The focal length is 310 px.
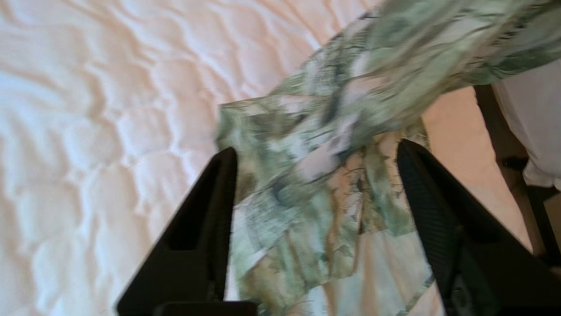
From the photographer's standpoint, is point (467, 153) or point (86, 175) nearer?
point (86, 175)

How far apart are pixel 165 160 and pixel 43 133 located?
5.74 inches

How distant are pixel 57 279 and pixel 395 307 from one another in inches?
17.54

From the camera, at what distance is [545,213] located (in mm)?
1305

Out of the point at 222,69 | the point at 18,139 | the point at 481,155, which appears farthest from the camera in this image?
the point at 481,155

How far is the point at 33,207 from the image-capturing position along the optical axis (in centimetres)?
37.1

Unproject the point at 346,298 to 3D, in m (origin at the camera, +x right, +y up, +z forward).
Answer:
(0.094, -0.199, 0.431)

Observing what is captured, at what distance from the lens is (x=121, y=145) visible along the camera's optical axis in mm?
413

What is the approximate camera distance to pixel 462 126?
1.749ft

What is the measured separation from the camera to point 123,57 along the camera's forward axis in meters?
0.440

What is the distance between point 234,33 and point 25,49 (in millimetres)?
271

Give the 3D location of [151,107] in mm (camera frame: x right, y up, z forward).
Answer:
(-177, 69, 434)

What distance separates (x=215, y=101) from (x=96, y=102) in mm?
154

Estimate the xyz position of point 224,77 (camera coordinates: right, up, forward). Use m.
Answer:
(-0.084, 0.120, 0.471)

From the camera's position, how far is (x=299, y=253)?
1.409 ft

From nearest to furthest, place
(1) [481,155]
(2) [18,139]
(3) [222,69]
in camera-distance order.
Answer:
1. (2) [18,139]
2. (3) [222,69]
3. (1) [481,155]

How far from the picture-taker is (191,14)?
478 mm

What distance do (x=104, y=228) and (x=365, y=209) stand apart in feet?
1.148

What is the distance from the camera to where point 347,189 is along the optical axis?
44.7cm

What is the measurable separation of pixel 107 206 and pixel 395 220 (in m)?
0.399

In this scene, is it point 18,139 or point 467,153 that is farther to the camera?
point 467,153

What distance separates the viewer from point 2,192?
0.366 metres

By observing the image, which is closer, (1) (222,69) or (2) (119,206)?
(2) (119,206)
